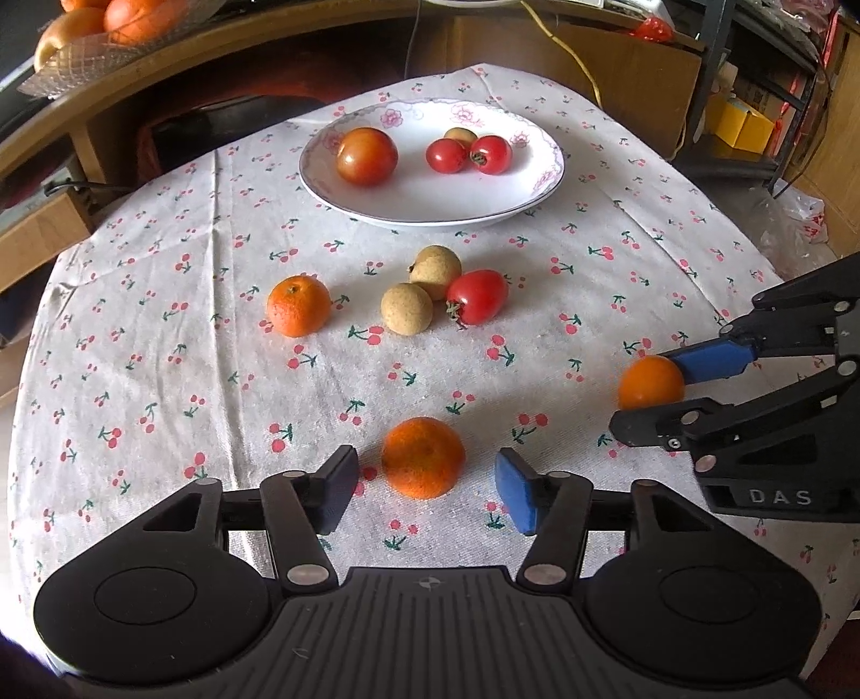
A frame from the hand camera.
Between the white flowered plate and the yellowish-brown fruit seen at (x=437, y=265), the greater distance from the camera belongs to the white flowered plate.
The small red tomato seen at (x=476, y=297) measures 31 mm across.
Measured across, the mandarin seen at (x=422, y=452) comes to 31 mm.
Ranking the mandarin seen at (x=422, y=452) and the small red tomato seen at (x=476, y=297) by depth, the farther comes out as the small red tomato.
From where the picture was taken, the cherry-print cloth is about 190 mm away.
